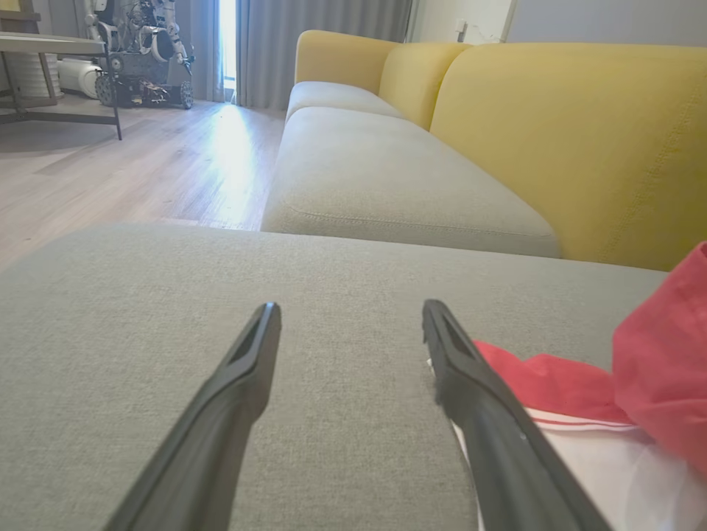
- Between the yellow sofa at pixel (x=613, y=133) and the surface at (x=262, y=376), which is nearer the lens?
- the surface at (x=262, y=376)
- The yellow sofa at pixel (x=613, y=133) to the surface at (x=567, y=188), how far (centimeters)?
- ~12.7 centimeters
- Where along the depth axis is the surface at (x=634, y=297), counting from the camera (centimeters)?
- ~40.0 centimeters
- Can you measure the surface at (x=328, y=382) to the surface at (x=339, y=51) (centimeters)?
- ~282.5 centimeters
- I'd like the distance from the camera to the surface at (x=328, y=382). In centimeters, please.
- ~23.5 centimeters
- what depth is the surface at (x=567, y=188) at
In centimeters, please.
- ~74.1 centimeters
